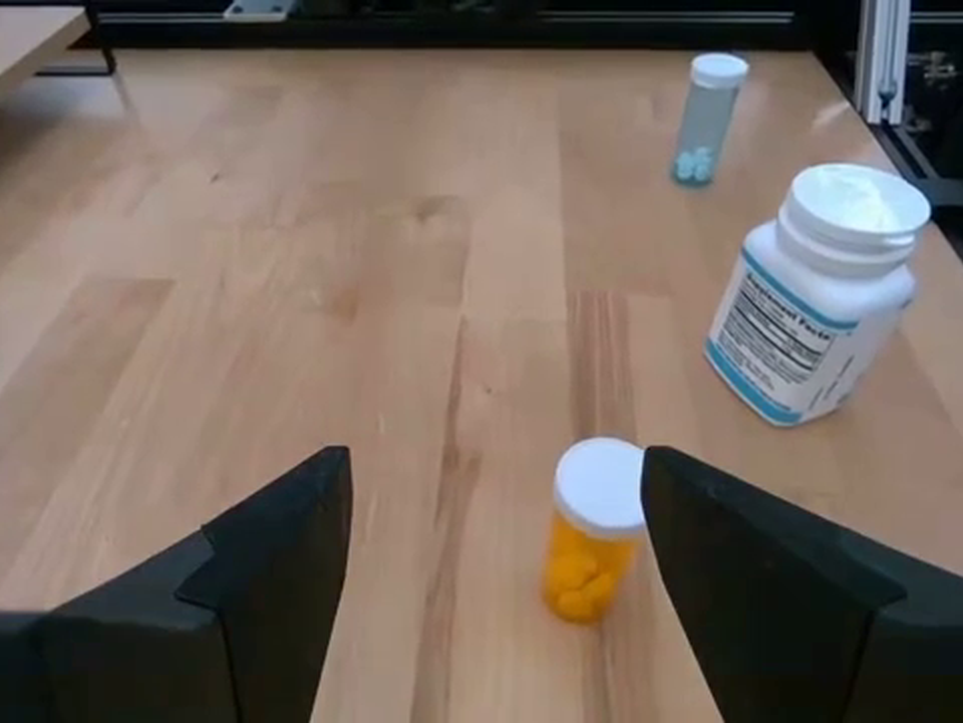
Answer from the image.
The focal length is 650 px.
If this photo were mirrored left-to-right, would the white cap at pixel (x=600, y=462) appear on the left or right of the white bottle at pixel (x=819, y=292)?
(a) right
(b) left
(a) right

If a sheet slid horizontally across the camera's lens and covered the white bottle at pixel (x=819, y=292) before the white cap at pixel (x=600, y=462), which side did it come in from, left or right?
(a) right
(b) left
(a) right

